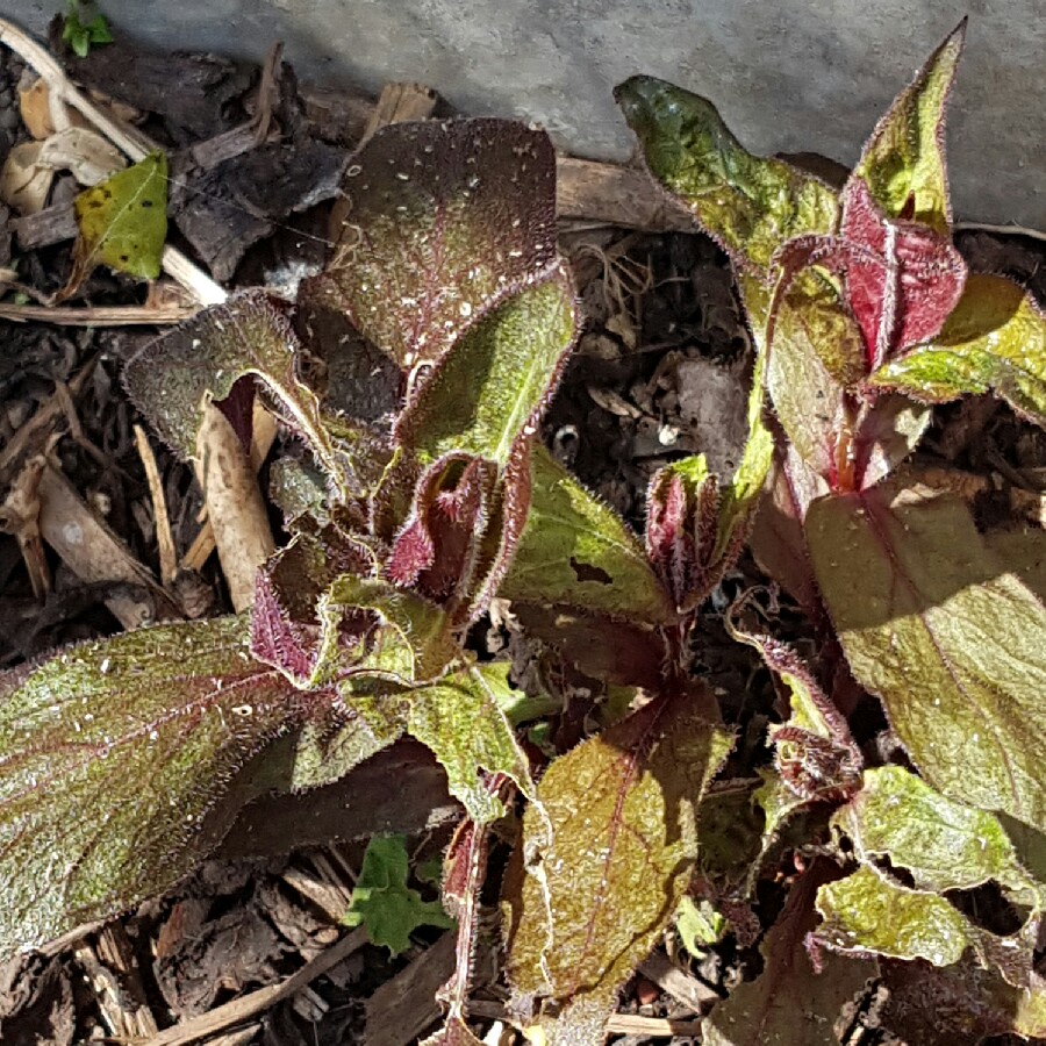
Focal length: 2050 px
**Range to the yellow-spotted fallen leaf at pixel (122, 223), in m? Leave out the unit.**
0.407

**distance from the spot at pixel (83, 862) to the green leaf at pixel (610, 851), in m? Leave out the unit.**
0.084

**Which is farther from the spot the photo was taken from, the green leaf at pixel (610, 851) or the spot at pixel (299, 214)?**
spot at pixel (299, 214)

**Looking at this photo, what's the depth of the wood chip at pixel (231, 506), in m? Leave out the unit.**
0.390

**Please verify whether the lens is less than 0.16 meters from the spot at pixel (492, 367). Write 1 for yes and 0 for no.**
0

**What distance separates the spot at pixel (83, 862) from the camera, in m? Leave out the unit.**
0.316

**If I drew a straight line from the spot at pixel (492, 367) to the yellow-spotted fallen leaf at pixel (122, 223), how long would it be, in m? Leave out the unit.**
0.127

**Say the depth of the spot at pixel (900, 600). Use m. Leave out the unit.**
0.338

